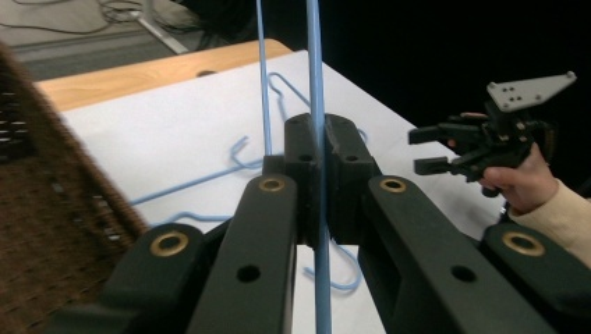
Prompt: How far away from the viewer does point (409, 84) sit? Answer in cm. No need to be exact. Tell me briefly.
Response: Looking through the camera, point (409, 84) is about 104 centimeters away.

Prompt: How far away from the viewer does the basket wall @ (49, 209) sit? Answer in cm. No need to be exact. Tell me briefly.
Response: Looking through the camera, the basket wall @ (49, 209) is about 28 centimeters away.

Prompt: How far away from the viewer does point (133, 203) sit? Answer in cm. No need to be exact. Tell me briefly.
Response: Looking through the camera, point (133, 203) is about 31 centimeters away.

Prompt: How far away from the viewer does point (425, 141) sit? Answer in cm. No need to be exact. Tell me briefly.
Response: Looking through the camera, point (425, 141) is about 43 centimeters away.

